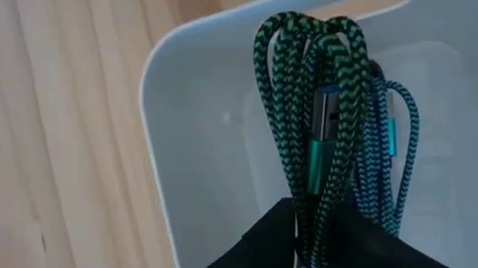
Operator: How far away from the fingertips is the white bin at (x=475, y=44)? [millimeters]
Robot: about 117 mm
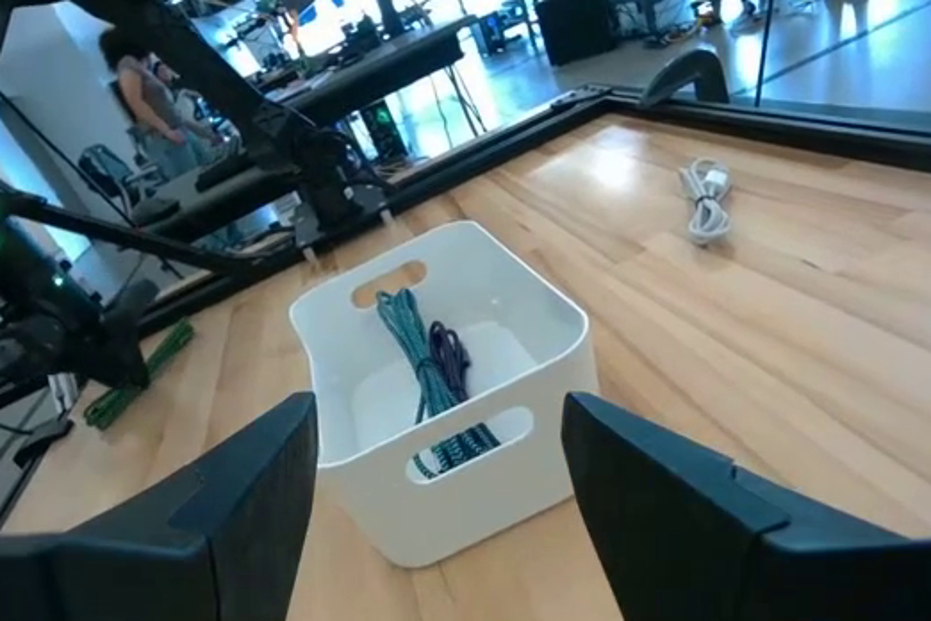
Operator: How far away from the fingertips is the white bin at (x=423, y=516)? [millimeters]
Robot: about 172 mm
